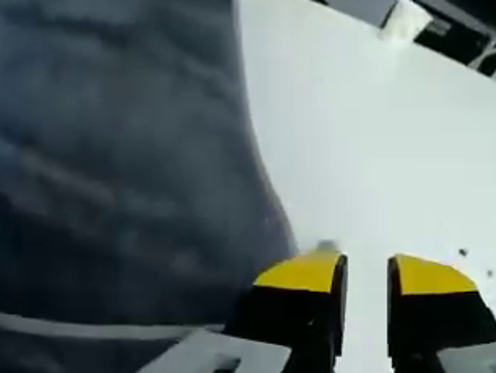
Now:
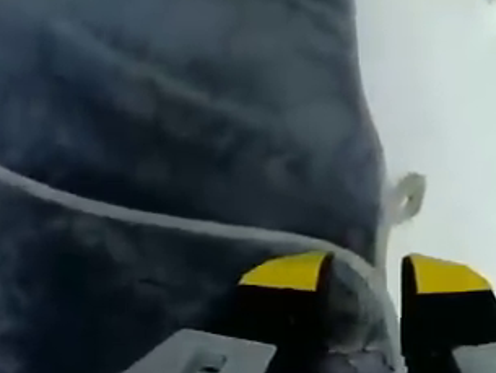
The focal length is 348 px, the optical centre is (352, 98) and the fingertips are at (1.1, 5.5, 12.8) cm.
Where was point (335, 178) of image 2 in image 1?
[244, 259]
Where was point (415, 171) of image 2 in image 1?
[326, 238]
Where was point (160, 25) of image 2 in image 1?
[48, 104]
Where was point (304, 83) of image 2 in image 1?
[199, 159]
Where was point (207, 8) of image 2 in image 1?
[95, 81]
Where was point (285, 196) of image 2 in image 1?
[197, 285]
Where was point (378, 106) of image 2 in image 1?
[276, 174]
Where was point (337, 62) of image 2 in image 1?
[230, 132]
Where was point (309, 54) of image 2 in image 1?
[201, 126]
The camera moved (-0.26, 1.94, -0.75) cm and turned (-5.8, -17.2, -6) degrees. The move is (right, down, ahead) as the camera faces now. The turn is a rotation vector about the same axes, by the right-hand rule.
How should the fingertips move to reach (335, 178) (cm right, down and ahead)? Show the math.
In image 1: (244, 259)
Lens distortion: too large to triangulate
Depth by eye ≈ 19.2 cm
Right of the camera = (x - centre x) · depth / focal length = (335 - 352) · 19.2 / 348 = -0.9 cm
Down from the camera = (y - centre y) · depth / focal length = (178 - 98) · 19.2 / 348 = 4.4 cm
From the fingertips = (right, down, depth) - fingertips = (-0.9, 4.4, 19.2) - (1.1, 5.5, 12.8) = (-2.0, -1.1, 6.4) cm
If I closed now, would that point be between the fingertips? no
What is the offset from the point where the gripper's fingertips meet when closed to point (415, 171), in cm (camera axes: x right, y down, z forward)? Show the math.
In image 1: (326, 238)
Lens distortion: too large to triangulate
Depth by eye ≈ 22.5 cm
Right of the camera = (x - centre x) · depth / focal length = (415 - 352) · 22.5 / 348 = 4.1 cm
Down from the camera = (y - centre y) · depth / focal length = (171 - 98) · 22.5 / 348 = 4.7 cm
From the fingertips = (right, down, depth) - fingertips = (4.1, 4.7, 22.5) - (1.1, 5.5, 12.8) = (3.0, -0.8, 9.7) cm
If I closed now, would that point be between the fingertips? no
